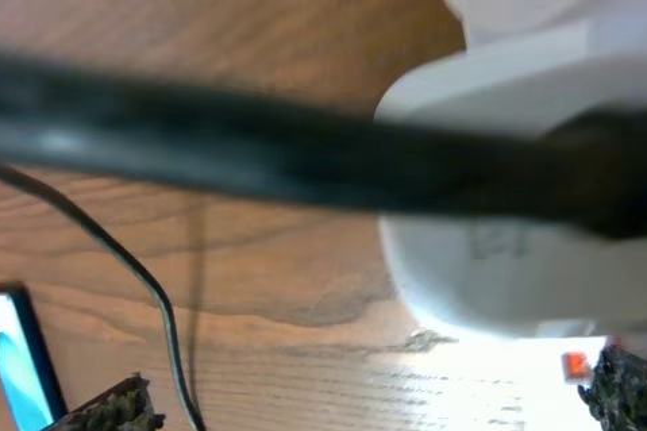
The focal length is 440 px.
Sideways distance, fingertips to the phone at <0, 304> (millimetres)? Positive means right. Answer: -244
I'd like the distance from the camera to the phone at <0, 304>. Answer in millimetres. Answer: 296
